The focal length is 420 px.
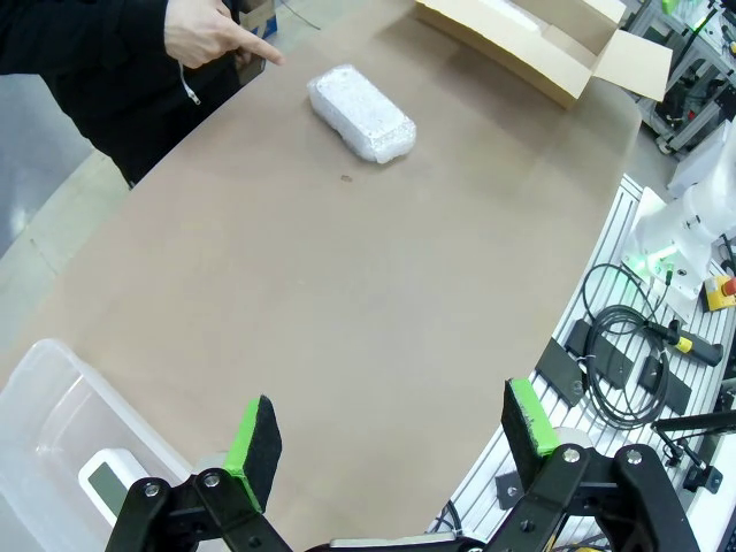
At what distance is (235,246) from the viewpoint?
0.52 metres

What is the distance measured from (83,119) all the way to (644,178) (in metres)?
2.33

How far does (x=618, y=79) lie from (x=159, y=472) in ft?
2.93

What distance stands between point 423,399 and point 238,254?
0.30m

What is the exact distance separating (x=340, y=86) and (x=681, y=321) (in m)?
0.82

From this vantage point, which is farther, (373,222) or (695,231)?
(695,231)

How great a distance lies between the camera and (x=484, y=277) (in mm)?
544

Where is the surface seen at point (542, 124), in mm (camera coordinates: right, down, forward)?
(302, -269, 642)

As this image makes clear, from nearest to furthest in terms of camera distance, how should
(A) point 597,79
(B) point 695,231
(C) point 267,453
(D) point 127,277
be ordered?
(C) point 267,453
(D) point 127,277
(B) point 695,231
(A) point 597,79

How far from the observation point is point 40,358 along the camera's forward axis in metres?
0.36

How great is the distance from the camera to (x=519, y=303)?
0.54 metres

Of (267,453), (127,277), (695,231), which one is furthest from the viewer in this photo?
(695,231)

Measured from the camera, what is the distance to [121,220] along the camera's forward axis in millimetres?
517

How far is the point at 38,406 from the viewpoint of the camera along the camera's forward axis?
0.39 meters

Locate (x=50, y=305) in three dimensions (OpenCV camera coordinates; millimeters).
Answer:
(-449, 35, 468)

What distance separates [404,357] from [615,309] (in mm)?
477

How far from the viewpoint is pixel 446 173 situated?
1.928 ft

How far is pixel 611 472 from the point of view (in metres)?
0.09

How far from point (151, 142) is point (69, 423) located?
0.49m

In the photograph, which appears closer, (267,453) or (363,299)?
(267,453)

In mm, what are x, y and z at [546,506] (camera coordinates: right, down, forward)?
(39, 50, 76)

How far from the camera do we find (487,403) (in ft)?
1.62

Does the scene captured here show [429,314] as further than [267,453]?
Yes
